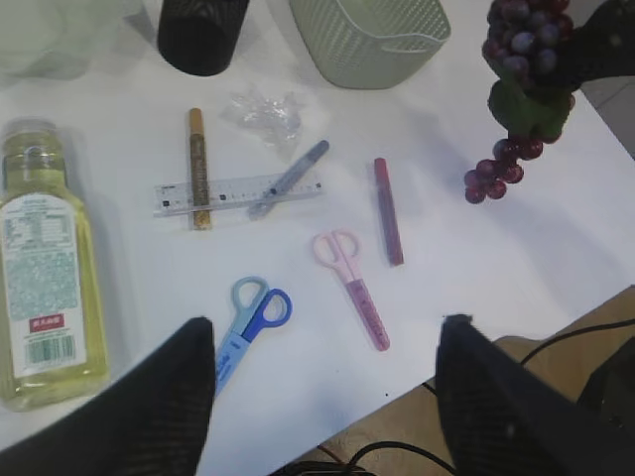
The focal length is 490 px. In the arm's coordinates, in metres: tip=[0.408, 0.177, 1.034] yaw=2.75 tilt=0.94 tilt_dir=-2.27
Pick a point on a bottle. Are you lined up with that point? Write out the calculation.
Bottle: pixel (54, 356)
Going straight down, the gripper lands at: (166, 442)
Offset right in the picture ≈ -0.079 m
Offset up in the picture ≈ 0.039 m
Picture right, in the arm's axes = (cos(yaw), sin(yaw)) = (cos(2.75), sin(2.75)) = (-0.924, 0.382)
Picture up, in the arm's axes = (-sin(yaw), cos(yaw)) = (-0.382, -0.924)
Move = offset right × picture right + offset up × picture up = -0.079 × (-0.924, 0.382) + 0.039 × (-0.382, -0.924) = (0.058, -0.066) m
Target = tip + move = (0.408, 0.177) + (0.058, -0.066) = (0.466, 0.111) m
Distance to move = √(0.058² + (-0.066)²) = 0.088 m
Lined up (within 0.02 m)? 0.088 ≥ 0.02, so no
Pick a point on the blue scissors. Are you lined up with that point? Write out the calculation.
Blue scissors: pixel (250, 321)
Going straight down, the gripper lands at: (166, 442)
Offset right in the picture ≈ 0.051 m
Offset up in the picture ≈ 0.092 m
Picture right, in the arm's axes = (cos(yaw), sin(yaw)) = (cos(2.75), sin(2.75)) = (-0.924, 0.382)
Picture up, in the arm's axes = (-sin(yaw), cos(yaw)) = (-0.382, -0.924)
Move = offset right × picture right + offset up × picture up = 0.051 × (-0.924, 0.382) + 0.092 × (-0.382, -0.924) = (-0.082, -0.066) m
Target = tip + move = (0.408, 0.177) + (-0.082, -0.066) = (0.326, 0.111) m
Distance to move = √((-0.082)² + (-0.066)²) = 0.105 m
Lined up (within 0.02 m)? 0.105 ≥ 0.02, so no
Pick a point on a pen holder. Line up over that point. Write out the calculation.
Pen holder: pixel (199, 30)
Going straight down, the gripper lands at: (166, 442)
Offset right in the picture ≈ -0.032 m (measured in the arm's xy plane; from this camera angle, the point appears right of the landing spot)
Offset up in the picture ≈ 0.353 m
Picture right, in the arm's axes = (cos(yaw), sin(yaw)) = (cos(2.75), sin(2.75)) = (-0.924, 0.382)
Picture up, in the arm's axes = (-sin(yaw), cos(yaw)) = (-0.382, -0.924)
Move = offset right × picture right + offset up × picture up = -0.032 × (-0.924, 0.382) + 0.353 × (-0.382, -0.924) = (-0.105, -0.338) m
Target = tip + move = (0.408, 0.177) + (-0.105, -0.338) = (0.303, -0.161) m
Distance to move = √((-0.105)² + (-0.338)²) = 0.354 m
Already lined up (within 0.02 m)? 0.354 ≥ 0.02, so no
